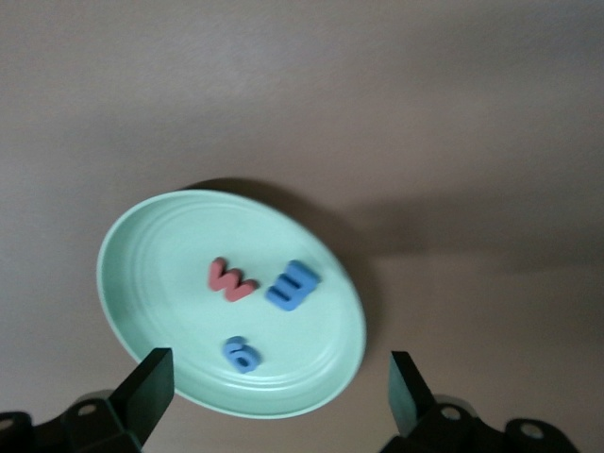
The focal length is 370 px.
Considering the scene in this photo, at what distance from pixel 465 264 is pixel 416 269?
30mm

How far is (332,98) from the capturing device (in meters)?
0.21

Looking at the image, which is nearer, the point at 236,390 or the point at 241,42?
the point at 241,42

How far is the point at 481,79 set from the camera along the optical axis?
0.19 metres

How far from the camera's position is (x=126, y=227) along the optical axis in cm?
25.2

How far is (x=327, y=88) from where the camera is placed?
0.20m

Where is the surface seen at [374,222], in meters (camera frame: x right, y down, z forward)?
(0.044, -0.005, 0.232)

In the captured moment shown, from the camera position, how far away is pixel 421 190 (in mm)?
217

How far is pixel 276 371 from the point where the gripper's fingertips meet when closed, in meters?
0.15

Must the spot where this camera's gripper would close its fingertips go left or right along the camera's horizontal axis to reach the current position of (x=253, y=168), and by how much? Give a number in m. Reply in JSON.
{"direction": "left", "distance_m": 0.023}

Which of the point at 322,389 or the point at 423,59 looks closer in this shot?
the point at 423,59

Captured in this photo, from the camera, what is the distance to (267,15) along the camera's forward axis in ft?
0.64

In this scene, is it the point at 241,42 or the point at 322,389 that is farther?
the point at 322,389

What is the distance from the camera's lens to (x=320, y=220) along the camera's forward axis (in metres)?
0.24

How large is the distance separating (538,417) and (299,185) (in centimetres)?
25.0

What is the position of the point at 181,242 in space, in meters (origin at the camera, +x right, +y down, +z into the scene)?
(-0.090, 0.008, 0.267)

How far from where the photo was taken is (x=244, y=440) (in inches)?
14.32

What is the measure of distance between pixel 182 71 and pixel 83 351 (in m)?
0.29

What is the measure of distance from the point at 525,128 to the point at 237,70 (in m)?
0.16

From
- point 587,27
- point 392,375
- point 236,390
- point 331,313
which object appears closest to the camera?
point 392,375

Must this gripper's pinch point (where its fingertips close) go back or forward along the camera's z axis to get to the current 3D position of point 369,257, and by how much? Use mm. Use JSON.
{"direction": "forward", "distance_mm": 80}

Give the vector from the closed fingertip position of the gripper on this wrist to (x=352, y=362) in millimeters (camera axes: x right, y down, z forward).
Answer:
(43, 29, 88)

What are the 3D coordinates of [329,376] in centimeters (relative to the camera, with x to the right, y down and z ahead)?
(1.9, 11.0, 27.5)

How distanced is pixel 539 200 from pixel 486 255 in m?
0.04

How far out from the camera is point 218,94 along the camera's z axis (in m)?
0.22

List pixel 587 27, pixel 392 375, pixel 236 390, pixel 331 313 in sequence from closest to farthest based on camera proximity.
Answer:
pixel 392 375
pixel 587 27
pixel 331 313
pixel 236 390

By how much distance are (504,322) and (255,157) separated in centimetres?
19.8
